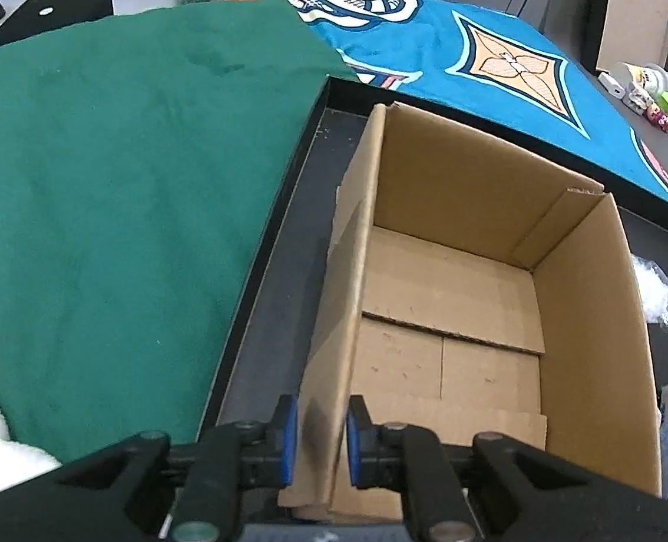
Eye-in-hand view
(1) What depth would a depth sensor at the camera report for the open empty cardboard box at (454, 321)? Reply in plain English.
Solution: Around 24.8 centimeters.
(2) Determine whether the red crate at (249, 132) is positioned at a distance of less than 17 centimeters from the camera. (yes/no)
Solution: The camera can't see the red crate from here.
(3) Please verify whether the lens is less than 20 centimeters from the green blanket at (82, 174). (yes/no)
Solution: no
(4) What distance is point (262, 313) from the camera at? Reply in plain English.
Solution: Looks like 25.1 centimeters.
(5) Where in the image can you see the black tray?
Solution: (265, 286)
